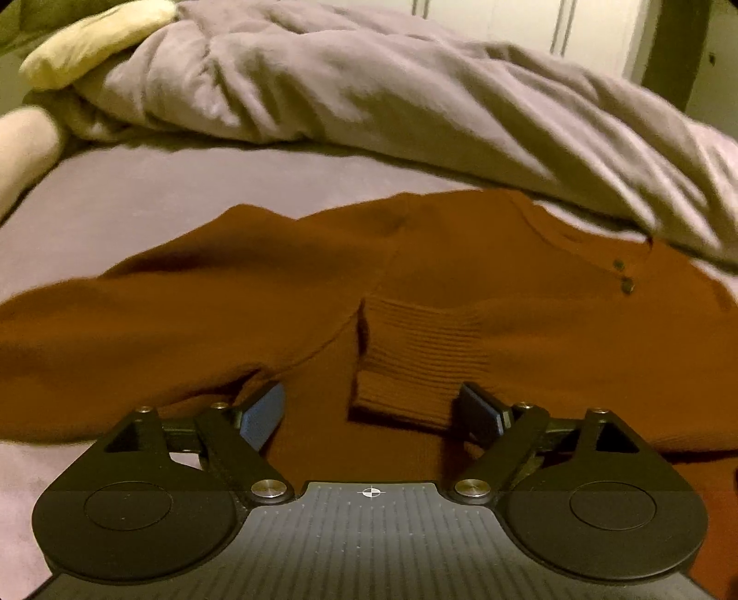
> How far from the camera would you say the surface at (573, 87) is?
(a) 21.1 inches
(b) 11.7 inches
(b) 11.7 inches
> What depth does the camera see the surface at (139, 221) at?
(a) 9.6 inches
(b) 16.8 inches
(a) 9.6 inches
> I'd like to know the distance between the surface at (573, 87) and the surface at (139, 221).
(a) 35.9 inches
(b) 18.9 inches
(b) 18.9 inches
